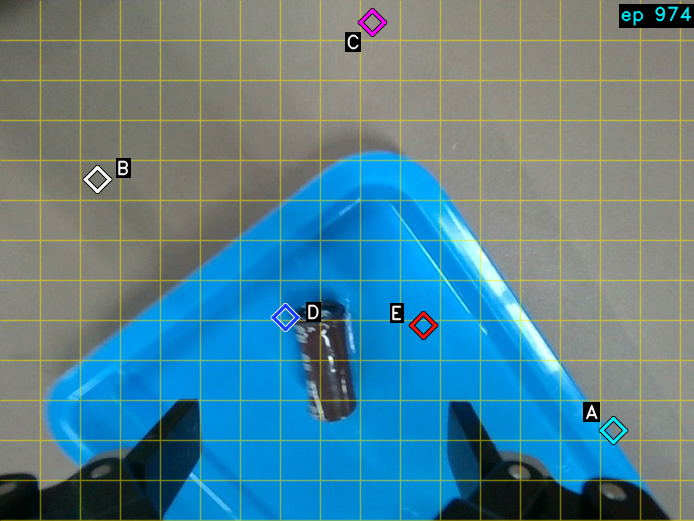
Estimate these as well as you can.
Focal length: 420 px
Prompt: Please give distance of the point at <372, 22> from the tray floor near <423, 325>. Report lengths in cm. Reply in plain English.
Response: It comes to 16.0 centimeters.

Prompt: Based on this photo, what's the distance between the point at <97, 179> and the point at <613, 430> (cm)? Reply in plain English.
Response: About 34.0 centimeters apart.

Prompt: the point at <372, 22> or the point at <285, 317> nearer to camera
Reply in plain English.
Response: That would be the point at <372, 22>.

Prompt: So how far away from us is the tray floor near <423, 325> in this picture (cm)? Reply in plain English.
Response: Estimated at 24.3 centimeters.

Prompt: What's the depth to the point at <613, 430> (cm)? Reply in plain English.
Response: The depth is 26.2 centimeters.

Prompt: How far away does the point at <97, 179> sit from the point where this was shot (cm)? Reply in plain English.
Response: 22.7 centimeters from the camera.

